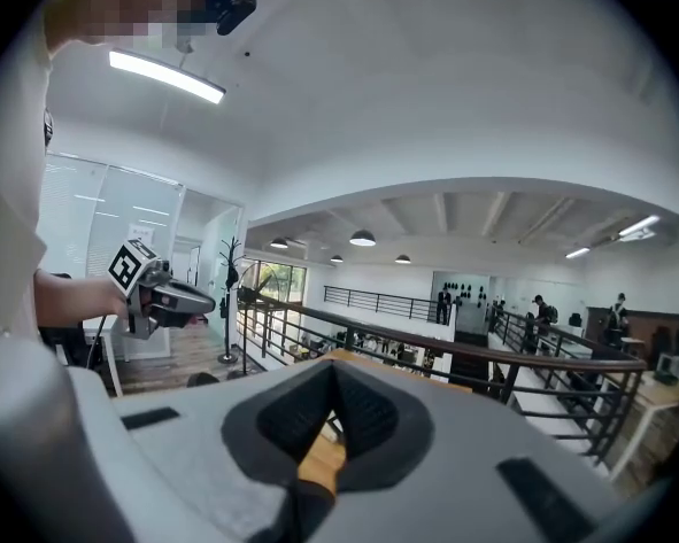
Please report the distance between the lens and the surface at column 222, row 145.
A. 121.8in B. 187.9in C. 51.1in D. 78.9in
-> D.
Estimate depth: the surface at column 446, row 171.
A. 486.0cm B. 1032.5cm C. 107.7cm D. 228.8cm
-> C.
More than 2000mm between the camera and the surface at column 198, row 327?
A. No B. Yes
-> B.
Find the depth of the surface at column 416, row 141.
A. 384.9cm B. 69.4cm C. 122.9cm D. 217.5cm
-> C.
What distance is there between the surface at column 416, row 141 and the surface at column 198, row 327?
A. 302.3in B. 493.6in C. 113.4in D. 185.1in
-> D.
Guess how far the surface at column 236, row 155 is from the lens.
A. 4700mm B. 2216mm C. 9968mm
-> B.
